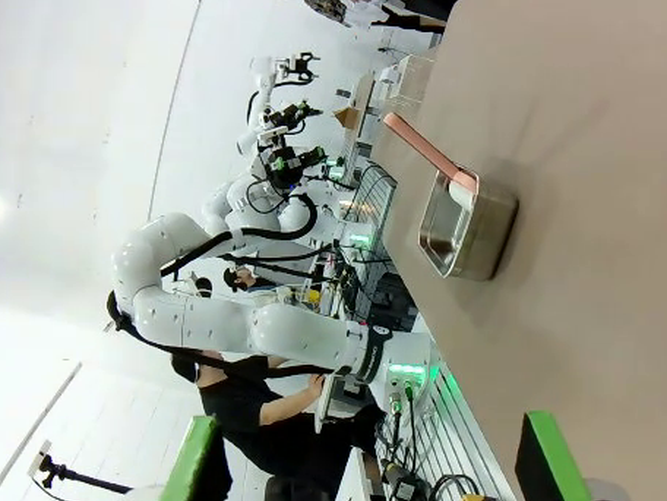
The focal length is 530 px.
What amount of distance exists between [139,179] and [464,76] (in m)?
4.00

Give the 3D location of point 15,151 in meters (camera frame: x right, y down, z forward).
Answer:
(-2.852, -0.915, 4.138)

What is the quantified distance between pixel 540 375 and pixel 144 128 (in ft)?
14.44

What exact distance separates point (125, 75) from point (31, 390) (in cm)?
259.7

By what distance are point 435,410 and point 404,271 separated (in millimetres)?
297

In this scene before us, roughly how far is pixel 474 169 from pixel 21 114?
456.2 centimetres

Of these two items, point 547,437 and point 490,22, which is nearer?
point 547,437

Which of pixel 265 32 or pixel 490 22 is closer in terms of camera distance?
pixel 490 22

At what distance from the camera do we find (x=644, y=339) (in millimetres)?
326

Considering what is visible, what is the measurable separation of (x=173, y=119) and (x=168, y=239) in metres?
3.48

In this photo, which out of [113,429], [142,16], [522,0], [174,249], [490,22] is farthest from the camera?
[142,16]

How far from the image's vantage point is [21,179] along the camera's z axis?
4223 millimetres

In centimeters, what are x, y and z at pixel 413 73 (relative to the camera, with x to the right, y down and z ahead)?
(30.0, -69.1, 199.0)

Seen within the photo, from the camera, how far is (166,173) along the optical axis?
4.44 metres

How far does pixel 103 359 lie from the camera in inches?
159.50

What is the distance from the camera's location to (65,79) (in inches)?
158.30

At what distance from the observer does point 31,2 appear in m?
3.73

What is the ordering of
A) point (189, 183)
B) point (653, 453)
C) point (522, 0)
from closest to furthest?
point (653, 453), point (522, 0), point (189, 183)

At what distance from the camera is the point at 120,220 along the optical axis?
4507 mm

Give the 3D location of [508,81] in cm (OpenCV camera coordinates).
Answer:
(24.3, -24.4, 70.5)

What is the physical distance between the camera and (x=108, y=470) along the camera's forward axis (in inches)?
116.93

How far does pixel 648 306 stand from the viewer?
12.98 inches
